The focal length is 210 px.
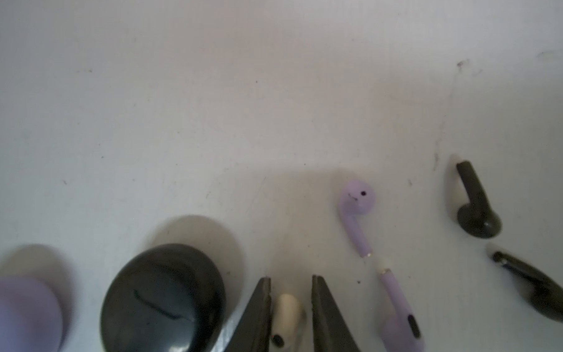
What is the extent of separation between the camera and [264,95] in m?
0.114

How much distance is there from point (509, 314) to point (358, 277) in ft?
0.219

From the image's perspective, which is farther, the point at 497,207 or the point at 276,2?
the point at 276,2

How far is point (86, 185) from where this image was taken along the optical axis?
0.376 feet

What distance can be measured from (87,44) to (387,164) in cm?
18.2

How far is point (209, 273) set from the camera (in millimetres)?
90

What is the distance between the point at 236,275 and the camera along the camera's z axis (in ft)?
0.336

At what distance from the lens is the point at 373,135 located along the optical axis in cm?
10.6

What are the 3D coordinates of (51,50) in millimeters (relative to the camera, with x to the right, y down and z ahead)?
(-135, -69, 129)

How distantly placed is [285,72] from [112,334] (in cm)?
13.4

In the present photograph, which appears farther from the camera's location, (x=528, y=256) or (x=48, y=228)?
(x=48, y=228)

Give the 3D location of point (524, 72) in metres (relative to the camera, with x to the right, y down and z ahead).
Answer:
(0.129, -0.051, 0.103)

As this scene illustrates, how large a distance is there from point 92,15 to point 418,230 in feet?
0.708

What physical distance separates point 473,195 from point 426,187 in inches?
0.69

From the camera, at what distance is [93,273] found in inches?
4.25

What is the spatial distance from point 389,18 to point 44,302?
8.41 inches

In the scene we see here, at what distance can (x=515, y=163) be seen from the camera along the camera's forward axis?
98 millimetres

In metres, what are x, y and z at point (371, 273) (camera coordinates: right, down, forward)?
(0.043, 0.042, 0.098)

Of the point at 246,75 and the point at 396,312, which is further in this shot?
the point at 246,75

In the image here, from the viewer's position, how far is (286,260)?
0.333ft

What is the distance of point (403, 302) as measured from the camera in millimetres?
88
